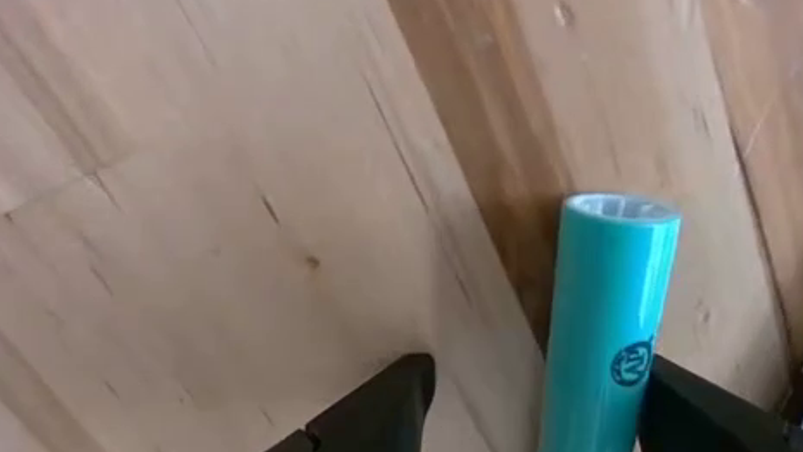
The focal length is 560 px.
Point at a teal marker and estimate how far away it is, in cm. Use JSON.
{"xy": [617, 238], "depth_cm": 7.4}
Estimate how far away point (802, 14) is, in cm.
7.5
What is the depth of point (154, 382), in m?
0.096
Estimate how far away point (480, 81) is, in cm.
7.7
